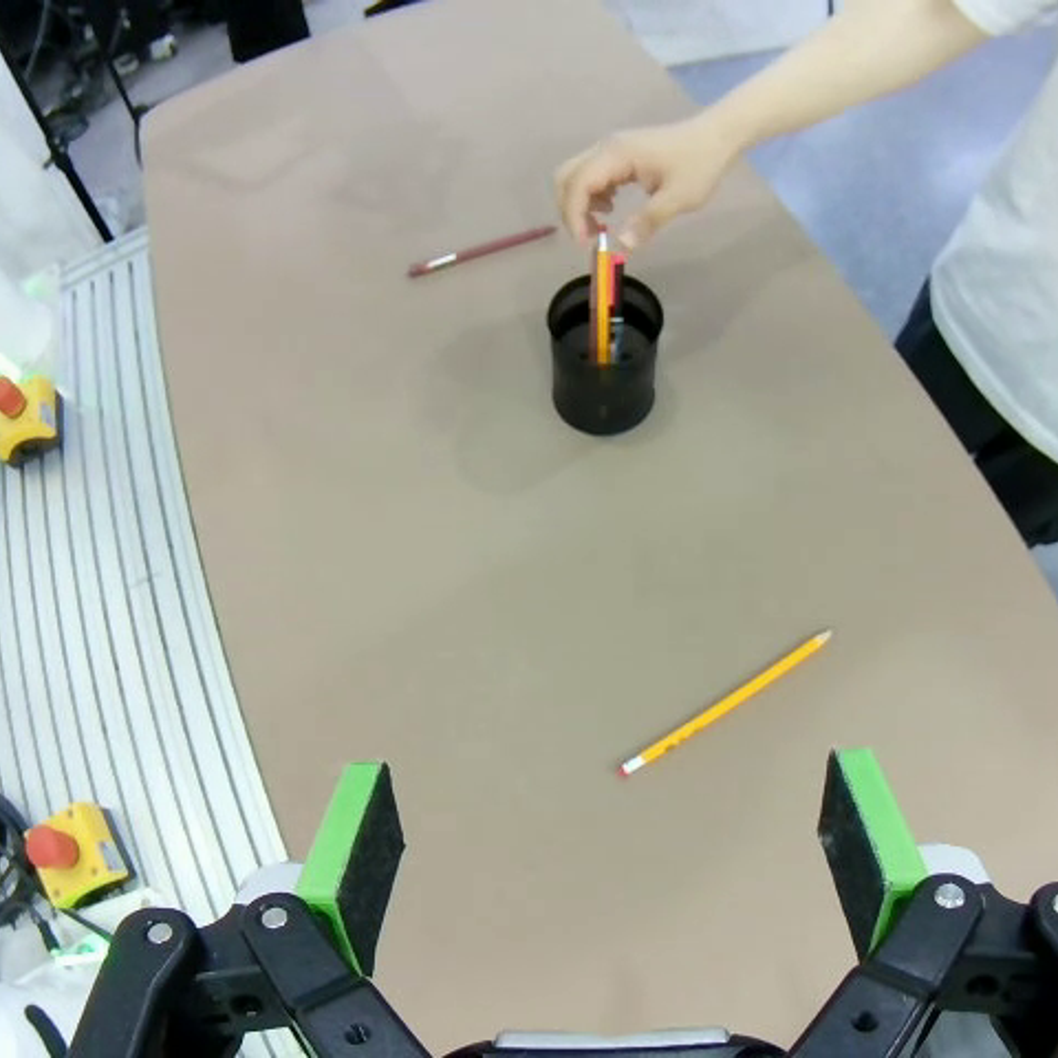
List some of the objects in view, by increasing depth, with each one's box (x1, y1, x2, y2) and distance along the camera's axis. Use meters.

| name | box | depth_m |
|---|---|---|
| yellow emergency stop box | [26, 802, 130, 908] | 0.555 |
| black pencil cup | [547, 276, 663, 436] | 0.582 |

